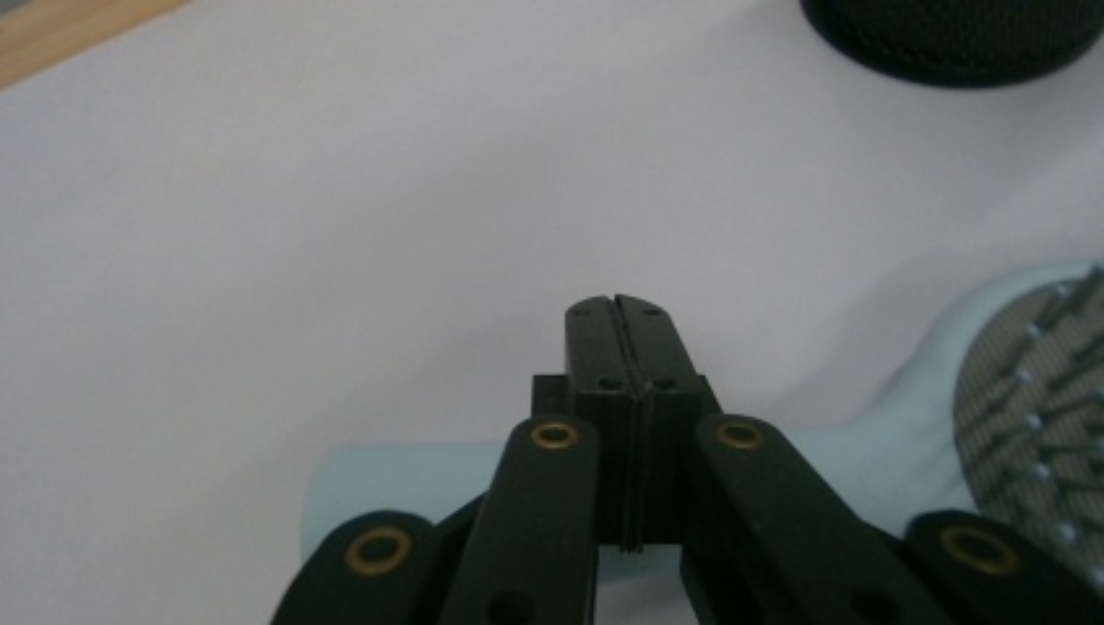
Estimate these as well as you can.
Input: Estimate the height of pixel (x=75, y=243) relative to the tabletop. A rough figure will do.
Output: 0cm
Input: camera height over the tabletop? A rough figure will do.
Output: 12cm
